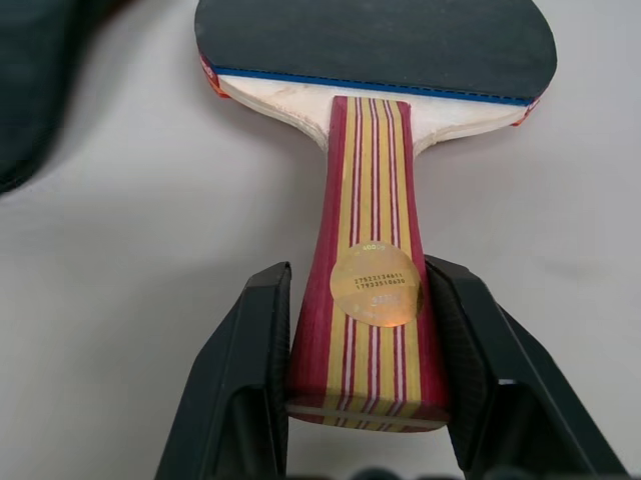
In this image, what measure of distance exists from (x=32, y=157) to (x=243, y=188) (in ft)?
0.268

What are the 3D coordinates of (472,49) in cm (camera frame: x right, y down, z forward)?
(6.0, -7.2, 14.9)

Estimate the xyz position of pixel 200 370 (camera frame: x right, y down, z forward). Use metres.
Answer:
(-0.018, 0.021, 0.063)

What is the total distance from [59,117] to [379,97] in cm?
13.2

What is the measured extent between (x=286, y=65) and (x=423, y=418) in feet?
0.390

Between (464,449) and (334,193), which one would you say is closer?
(464,449)

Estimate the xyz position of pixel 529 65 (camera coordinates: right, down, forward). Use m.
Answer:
(0.082, -0.067, 0.150)

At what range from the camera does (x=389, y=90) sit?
0.452 ft

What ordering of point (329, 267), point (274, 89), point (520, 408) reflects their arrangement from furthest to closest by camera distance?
point (274, 89) → point (329, 267) → point (520, 408)

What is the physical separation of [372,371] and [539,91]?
13.2 centimetres

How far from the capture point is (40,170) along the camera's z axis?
0.156m

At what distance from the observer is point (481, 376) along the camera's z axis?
2.41 inches

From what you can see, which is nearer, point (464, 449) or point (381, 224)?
point (464, 449)

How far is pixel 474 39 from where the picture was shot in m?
0.151

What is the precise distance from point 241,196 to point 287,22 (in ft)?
0.223

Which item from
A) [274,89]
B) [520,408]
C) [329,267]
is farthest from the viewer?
[274,89]

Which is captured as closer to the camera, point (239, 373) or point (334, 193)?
point (239, 373)

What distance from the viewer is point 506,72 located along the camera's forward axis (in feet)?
0.482

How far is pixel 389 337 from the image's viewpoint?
0.075 m

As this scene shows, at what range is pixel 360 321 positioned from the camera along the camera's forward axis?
0.076m

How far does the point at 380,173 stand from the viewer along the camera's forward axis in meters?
0.104

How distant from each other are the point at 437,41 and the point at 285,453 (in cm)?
14.8

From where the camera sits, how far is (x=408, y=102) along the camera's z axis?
0.443 ft
